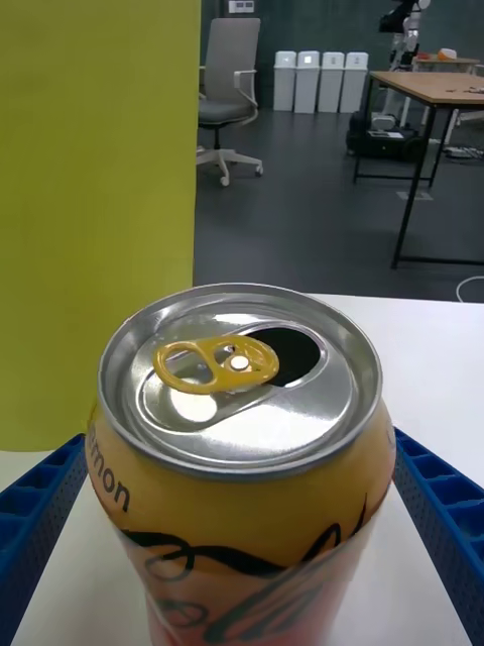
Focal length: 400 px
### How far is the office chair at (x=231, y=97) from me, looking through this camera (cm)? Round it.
approximately 261cm

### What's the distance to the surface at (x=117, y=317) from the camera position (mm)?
approximately 174mm

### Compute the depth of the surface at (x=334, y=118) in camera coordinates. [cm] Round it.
approximately 480cm

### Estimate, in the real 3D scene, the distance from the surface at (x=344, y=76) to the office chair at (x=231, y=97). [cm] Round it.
approximately 254cm

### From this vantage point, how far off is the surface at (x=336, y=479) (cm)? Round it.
approximately 6cm

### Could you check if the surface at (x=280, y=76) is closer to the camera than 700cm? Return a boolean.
true

